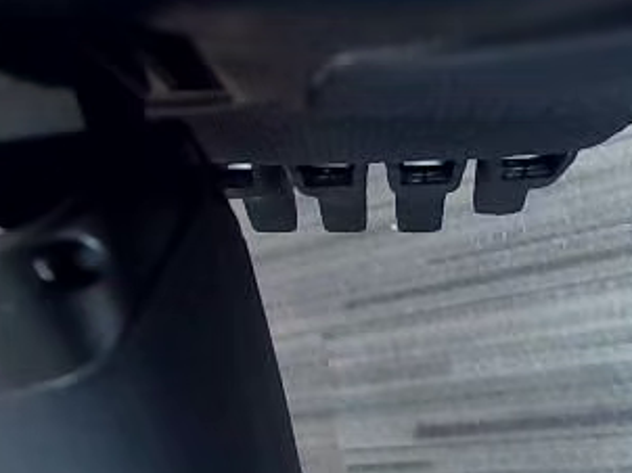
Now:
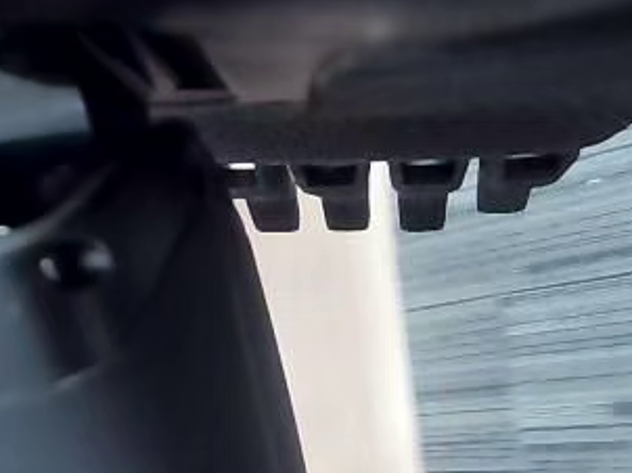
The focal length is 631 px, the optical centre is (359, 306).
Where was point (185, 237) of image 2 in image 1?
on the gripper
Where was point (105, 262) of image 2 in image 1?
on the gripper
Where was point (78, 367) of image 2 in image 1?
on the gripper
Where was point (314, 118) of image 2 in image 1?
on the gripper
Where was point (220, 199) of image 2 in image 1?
on the gripper
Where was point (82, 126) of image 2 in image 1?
on the gripper
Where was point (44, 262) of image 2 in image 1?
on the gripper
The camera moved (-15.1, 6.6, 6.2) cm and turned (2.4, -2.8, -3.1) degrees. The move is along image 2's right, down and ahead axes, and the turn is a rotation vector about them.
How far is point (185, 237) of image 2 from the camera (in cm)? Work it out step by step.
In image 1: it moves with the camera, so can't triangulate
Depth ≈ 6.1 cm
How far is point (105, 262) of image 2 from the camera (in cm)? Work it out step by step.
In image 1: it moves with the camera, so can't triangulate
Depth ≈ 5.1 cm
